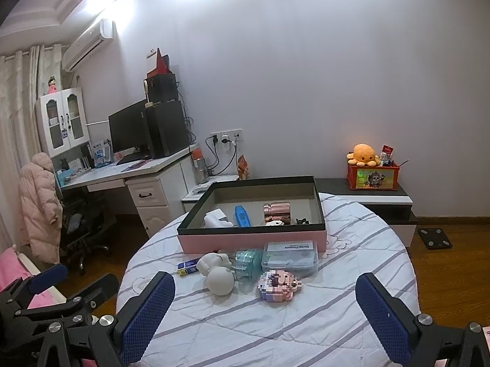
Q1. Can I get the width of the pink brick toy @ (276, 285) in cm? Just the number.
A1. 6.3

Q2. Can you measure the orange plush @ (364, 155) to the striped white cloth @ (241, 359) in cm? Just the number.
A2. 125.4

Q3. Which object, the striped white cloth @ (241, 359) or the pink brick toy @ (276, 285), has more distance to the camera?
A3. pink brick toy

